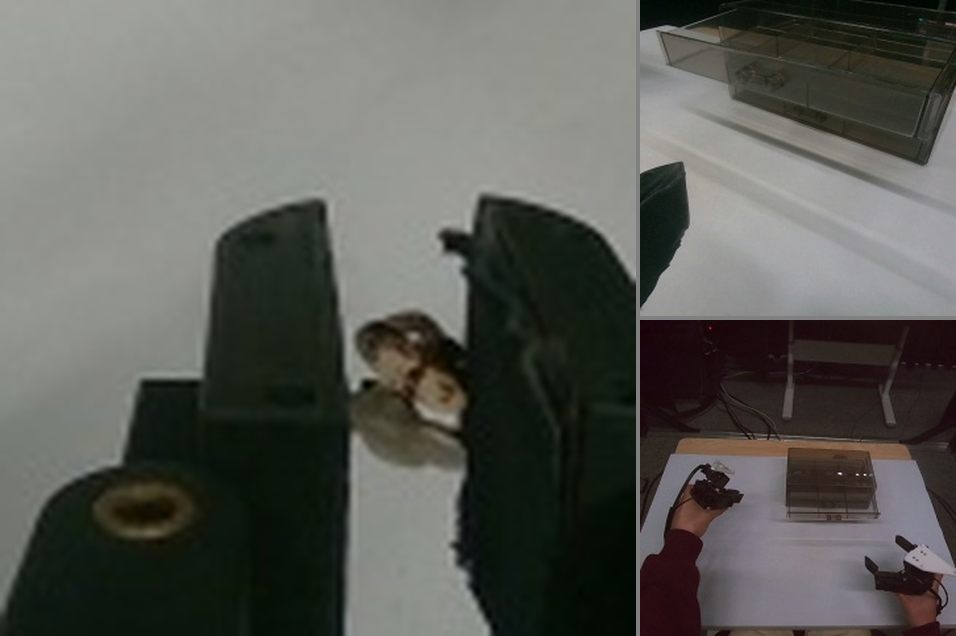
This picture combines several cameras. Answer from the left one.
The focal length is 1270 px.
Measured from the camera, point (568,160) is 226 millimeters away.
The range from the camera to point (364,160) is 224 millimeters.
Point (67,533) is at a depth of 70 millimeters.
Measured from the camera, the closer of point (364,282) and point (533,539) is point (533,539).
